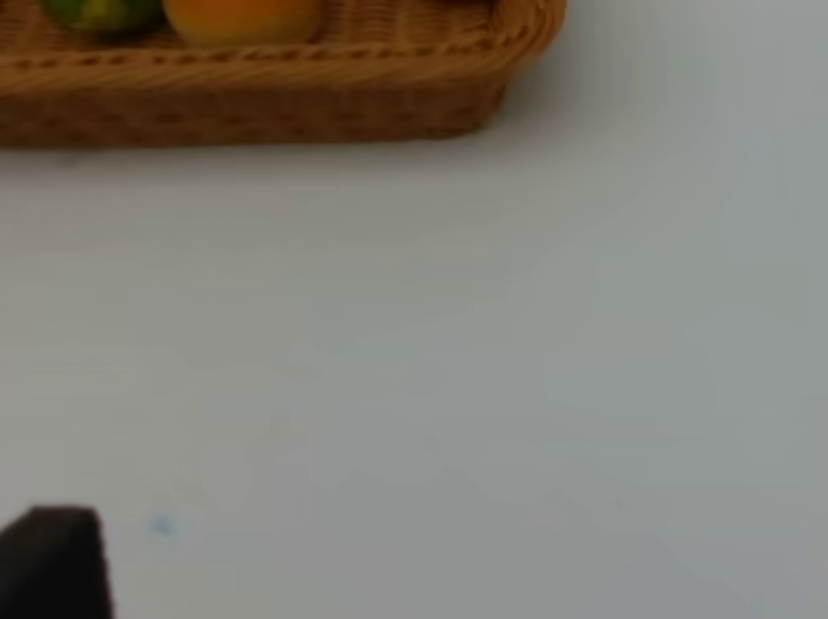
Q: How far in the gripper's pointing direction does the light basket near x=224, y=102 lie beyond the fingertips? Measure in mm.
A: 397 mm.
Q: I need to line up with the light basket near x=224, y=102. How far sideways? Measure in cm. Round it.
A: Left 13 cm.
